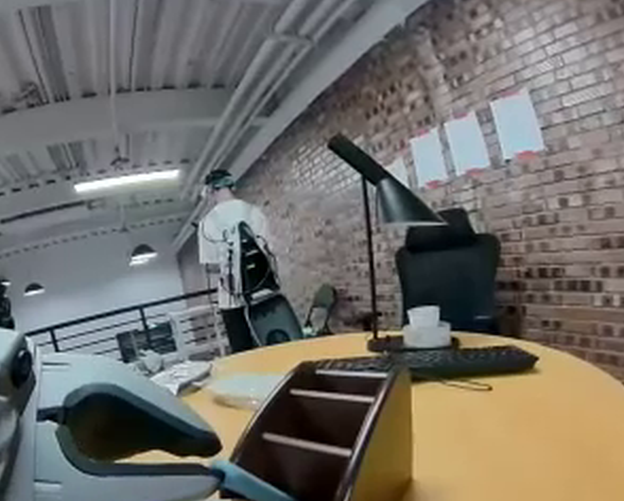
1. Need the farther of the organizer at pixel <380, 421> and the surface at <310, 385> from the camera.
The surface at <310, 385>.
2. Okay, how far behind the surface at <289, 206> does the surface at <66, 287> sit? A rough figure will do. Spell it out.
Seventy-nine centimetres.
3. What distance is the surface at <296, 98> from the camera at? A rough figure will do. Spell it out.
Three hundred three centimetres.
